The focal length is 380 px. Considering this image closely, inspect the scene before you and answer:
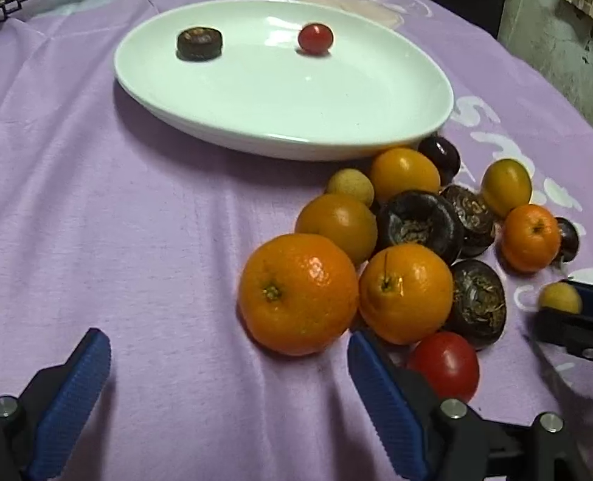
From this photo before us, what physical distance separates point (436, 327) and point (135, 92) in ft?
0.64

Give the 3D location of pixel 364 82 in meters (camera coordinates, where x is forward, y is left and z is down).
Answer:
(0.291, -0.061, -0.131)

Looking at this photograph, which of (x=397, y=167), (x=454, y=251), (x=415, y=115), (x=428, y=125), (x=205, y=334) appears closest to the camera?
(x=205, y=334)

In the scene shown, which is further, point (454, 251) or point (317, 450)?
point (454, 251)

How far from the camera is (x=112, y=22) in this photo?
350 millimetres

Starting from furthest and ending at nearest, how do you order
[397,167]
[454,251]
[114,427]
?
1. [397,167]
2. [454,251]
3. [114,427]

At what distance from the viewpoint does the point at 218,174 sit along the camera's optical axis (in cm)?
20.3

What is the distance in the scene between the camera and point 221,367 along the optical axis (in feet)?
0.44

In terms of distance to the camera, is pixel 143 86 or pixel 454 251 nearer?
pixel 454 251

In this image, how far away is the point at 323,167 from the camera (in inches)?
8.58

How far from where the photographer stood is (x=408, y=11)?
1.628 feet

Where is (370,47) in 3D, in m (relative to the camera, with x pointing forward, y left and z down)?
(0.321, -0.077, -0.183)

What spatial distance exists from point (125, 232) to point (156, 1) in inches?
16.33

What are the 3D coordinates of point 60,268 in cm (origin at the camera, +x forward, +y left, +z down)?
(14.5, 10.6, 1.3)

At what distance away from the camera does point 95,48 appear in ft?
0.97

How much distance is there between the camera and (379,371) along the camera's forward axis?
96mm

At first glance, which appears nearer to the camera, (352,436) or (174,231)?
(352,436)

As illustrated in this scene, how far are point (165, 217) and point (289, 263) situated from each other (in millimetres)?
81

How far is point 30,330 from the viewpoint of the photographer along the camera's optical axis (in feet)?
0.40

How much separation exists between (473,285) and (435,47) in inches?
14.47

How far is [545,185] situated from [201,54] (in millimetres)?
302

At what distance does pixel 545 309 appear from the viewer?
6.17 inches

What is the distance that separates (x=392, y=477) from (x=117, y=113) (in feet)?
0.85
